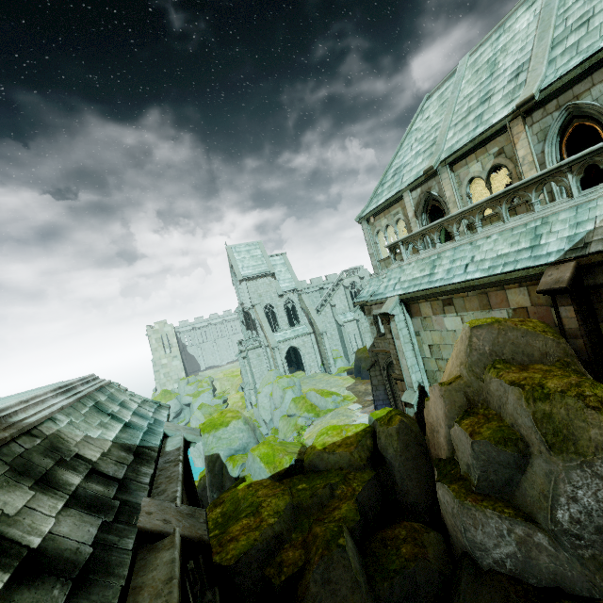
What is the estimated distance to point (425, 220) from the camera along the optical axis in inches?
636

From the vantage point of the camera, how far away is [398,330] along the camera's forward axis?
548 inches

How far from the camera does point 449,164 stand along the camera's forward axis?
13969 millimetres

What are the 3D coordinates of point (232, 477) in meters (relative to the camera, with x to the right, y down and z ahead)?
(-2.89, 7.33, 12.57)

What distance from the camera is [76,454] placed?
13.1 ft

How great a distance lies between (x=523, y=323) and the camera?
26.3 ft

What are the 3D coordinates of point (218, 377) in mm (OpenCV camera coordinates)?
(-17769, 16163, 64250)

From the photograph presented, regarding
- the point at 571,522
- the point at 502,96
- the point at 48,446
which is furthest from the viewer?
the point at 502,96

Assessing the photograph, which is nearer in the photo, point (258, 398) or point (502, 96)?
point (502, 96)

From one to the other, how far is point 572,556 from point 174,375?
61.3 m

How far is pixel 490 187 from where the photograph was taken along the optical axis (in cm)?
1269

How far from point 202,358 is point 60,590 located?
7467cm

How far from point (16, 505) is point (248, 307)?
39508mm

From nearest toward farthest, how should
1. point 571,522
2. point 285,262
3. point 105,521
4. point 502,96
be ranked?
point 105,521
point 571,522
point 502,96
point 285,262

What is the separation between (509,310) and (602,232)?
127 inches

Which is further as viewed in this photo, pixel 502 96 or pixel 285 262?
pixel 285 262

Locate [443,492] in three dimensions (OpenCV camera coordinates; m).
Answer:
(3.58, 4.82, 7.62)

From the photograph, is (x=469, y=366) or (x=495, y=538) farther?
(x=469, y=366)

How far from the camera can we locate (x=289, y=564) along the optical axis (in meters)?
7.24

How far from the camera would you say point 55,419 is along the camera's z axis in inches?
171

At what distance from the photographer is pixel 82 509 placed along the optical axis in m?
3.10

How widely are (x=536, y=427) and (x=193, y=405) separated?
5594 centimetres

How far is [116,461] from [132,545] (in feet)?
5.72
